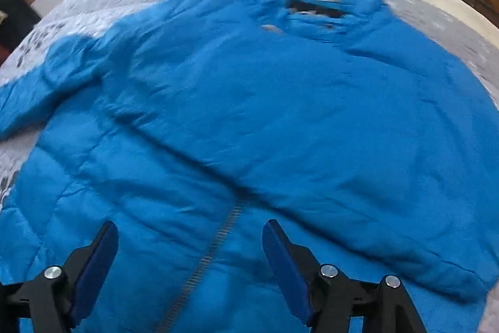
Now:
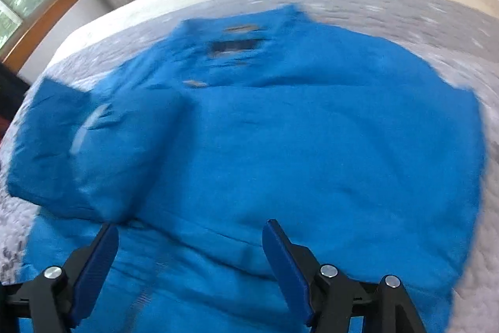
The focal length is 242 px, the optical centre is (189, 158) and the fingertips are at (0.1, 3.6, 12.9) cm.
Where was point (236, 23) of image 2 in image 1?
out of view
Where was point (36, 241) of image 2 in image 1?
[28, 179]
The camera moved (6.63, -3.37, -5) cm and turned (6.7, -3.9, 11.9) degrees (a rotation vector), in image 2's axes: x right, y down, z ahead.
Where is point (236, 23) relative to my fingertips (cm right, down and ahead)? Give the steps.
In image 1: out of view, so can't triangulate
Depth ≈ 28.0 cm
Right of the camera ≈ 6.2 cm
Down from the camera ≈ -17.8 cm
From the fingertips = (right, down, depth) − fingertips = (6.2, -17.8, 28.0) − (0.1, 3.6, 12.9) = (6.1, -21.4, 15.1) cm
Between the fingers? no
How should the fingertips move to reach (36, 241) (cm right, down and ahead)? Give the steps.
In image 1: (28, 179)
Lens distortion: too large to triangulate
Depth ≈ 26.6 cm
Right of the camera ≈ -20.8 cm
Down from the camera ≈ 11.2 cm
From the fingertips = (right, down, depth) − fingertips = (-20.8, 11.2, 26.6) − (0.1, 3.6, 12.9) = (-20.9, 7.6, 13.7) cm
Between the fingers? no
